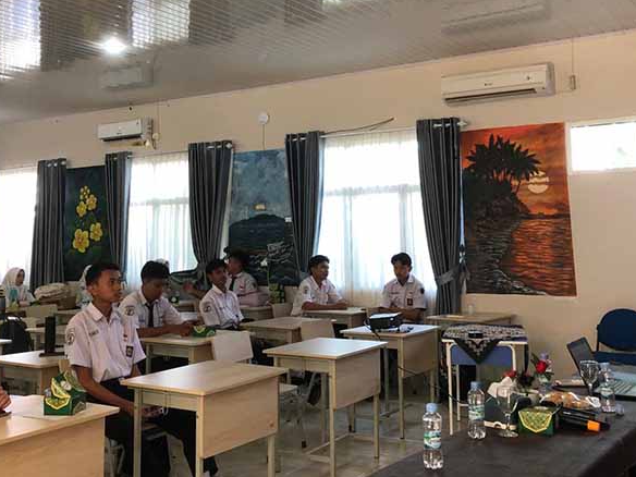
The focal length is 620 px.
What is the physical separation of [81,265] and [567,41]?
22.9 feet

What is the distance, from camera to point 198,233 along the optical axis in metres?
8.11

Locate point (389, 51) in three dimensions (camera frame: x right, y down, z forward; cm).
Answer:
(74, -194, 649)

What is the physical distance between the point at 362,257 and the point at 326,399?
2467 millimetres

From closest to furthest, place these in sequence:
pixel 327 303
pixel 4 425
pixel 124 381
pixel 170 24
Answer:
pixel 4 425
pixel 124 381
pixel 170 24
pixel 327 303

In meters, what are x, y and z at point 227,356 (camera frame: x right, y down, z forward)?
(-0.65, 0.84, 4.43)

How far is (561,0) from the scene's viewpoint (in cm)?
517

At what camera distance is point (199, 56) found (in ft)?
21.5

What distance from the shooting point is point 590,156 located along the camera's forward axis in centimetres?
608

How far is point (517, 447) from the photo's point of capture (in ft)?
7.35

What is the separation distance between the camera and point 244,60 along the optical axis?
673cm

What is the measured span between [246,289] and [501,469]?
5755 millimetres

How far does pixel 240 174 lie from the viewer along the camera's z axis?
316 inches

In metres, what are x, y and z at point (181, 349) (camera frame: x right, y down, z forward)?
(-1.05, 0.85, 4.77)

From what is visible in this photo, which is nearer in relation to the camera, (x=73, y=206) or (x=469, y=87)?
(x=469, y=87)

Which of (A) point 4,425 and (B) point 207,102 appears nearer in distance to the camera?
(A) point 4,425

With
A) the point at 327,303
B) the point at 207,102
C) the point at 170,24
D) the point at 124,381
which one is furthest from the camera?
the point at 207,102

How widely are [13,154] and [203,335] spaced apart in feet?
22.4

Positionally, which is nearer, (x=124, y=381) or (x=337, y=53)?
(x=124, y=381)

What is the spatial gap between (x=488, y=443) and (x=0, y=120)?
383 inches

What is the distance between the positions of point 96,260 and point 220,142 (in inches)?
101

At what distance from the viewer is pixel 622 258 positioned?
5908 millimetres

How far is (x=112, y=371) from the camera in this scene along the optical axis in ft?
12.1
